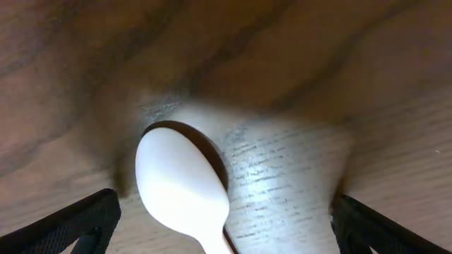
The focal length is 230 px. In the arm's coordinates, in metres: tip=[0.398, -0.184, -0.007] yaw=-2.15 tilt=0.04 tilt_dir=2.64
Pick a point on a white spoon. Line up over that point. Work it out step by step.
White spoon: at (182, 185)
Going straight down, the gripper lands at: (223, 210)
Error right in the picture ≈ -0.016 m
Error up in the picture ≈ 0.015 m
Picture right, in the arm's axes = (cos(yaw), sin(yaw)) = (cos(-2.15), sin(-2.15)) = (-0.547, -0.837)
Picture up, in the arm's axes = (-sin(yaw), cos(yaw)) = (0.837, -0.547)
Move = error right × picture right + error up × picture up = -0.016 × (-0.547, -0.837) + 0.015 × (0.837, -0.547) = (0.021, 0.005) m
Goal = tip + move = (0.398, -0.184) + (0.021, 0.005) = (0.419, -0.179) m
Length of the move = √(0.021² + 0.005²) = 0.022 m
Lined up before moving (within 0.02 m)? 0.022 ≥ 0.02, so no
